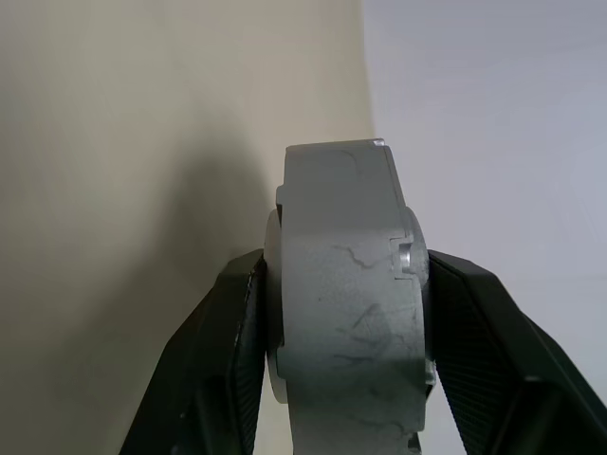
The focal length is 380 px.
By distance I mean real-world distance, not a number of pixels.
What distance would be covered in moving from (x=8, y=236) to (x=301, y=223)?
0.054m

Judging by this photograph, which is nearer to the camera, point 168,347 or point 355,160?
point 168,347

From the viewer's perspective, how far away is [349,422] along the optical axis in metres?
0.075

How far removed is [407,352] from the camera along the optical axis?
0.234ft

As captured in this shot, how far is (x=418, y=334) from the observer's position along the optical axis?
0.234ft

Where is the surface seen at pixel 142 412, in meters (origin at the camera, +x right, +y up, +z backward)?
(-0.025, -0.028, -0.057)

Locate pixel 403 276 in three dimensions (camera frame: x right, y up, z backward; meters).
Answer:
(0.020, -0.009, -0.073)

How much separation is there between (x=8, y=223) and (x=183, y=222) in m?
0.044

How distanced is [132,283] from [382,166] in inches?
2.63

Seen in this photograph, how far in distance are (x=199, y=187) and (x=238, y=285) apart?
0.169ft

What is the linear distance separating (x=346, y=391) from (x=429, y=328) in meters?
0.022

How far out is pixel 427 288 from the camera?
7.9 centimetres

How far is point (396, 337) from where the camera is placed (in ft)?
0.234

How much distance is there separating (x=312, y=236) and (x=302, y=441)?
44 millimetres

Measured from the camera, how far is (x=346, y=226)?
3.07 inches

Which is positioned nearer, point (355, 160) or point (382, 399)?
point (382, 399)

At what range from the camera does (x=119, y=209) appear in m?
0.086

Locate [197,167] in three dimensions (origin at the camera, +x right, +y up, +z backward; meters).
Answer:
(-0.033, 0.019, -0.115)

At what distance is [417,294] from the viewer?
0.237 feet

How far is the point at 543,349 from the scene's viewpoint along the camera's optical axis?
0.061 m

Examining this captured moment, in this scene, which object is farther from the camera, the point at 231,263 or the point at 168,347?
the point at 231,263
